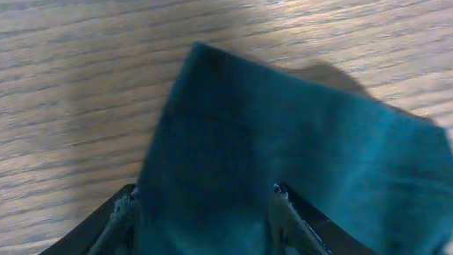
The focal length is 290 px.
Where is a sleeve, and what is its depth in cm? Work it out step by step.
Pixel: (292, 150)
Endpoints: (149, 148), (451, 148)
Size in the image = 451 − 149 = 302 px
Real size ≈ 12.8 cm
Depth = focal length × real size ÷ size in the image = 290 × 12.8 ÷ 302 = 12.3 cm
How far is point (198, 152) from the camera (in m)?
0.116
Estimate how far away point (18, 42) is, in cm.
11.7
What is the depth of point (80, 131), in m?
0.115
